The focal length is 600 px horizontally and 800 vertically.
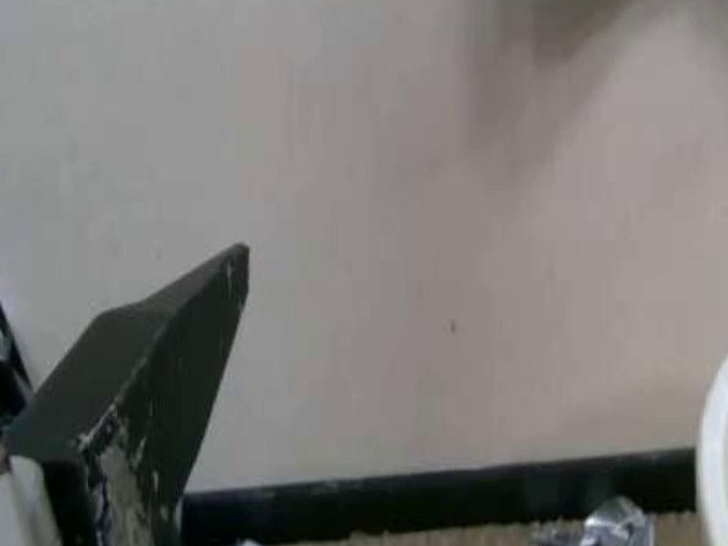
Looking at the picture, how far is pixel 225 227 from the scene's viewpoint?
18.66 inches

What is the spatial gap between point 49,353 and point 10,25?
20.5 centimetres

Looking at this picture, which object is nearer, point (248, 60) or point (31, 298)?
point (248, 60)

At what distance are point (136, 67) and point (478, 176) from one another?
0.248m

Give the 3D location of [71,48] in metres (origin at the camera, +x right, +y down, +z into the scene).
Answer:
(-0.200, -0.117, 0.436)

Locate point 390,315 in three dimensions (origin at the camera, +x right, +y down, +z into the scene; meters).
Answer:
(0.022, 0.026, 0.487)

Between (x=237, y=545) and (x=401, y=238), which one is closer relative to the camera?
(x=401, y=238)

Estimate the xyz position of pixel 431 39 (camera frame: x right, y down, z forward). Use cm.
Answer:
(4.7, -11.9, 40.1)

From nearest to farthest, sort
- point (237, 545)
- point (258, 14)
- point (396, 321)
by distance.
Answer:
1. point (258, 14)
2. point (396, 321)
3. point (237, 545)

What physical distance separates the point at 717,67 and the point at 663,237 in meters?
0.101

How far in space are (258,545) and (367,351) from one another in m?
0.187

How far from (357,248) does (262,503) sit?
0.218 m

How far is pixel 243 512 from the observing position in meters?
0.572

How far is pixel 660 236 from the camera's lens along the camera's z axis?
0.434 metres

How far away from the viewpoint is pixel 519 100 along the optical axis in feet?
1.343

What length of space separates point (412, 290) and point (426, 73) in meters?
0.131

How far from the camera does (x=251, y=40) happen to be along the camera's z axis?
1.369ft

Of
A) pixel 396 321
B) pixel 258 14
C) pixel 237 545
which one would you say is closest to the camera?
pixel 258 14

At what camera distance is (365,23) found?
0.403 meters

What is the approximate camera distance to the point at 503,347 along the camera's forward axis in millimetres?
487

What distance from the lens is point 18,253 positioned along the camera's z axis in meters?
0.503

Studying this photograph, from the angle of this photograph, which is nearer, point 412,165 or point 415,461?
point 412,165

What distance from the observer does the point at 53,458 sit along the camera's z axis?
0.074 meters
